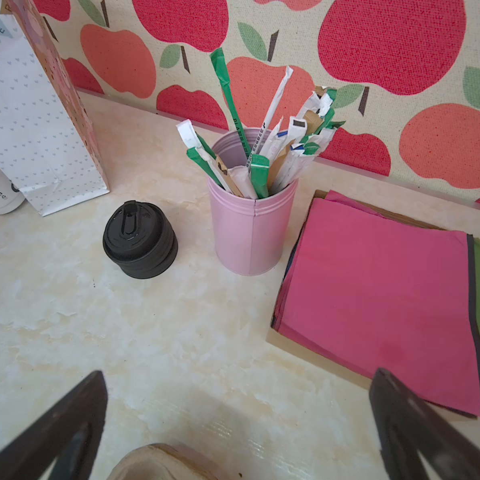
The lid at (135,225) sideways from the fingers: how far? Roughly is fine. Something like 14 centimetres to the left.
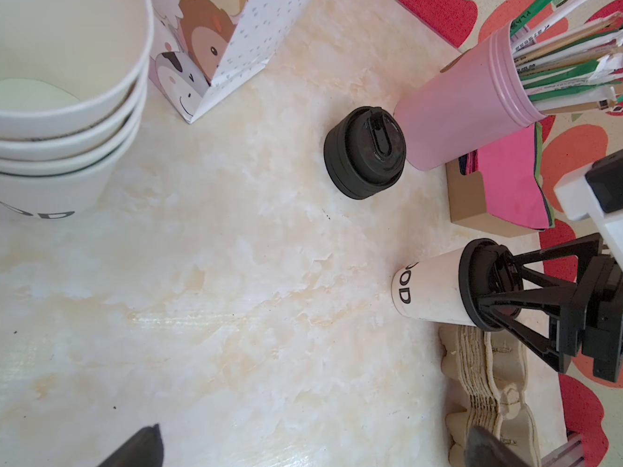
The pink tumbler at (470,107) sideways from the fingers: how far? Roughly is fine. Something like 18 centimetres to the right.
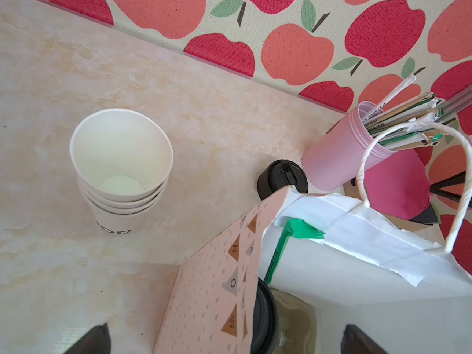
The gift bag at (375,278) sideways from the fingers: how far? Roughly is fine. Something like 15 centimetres to the right.
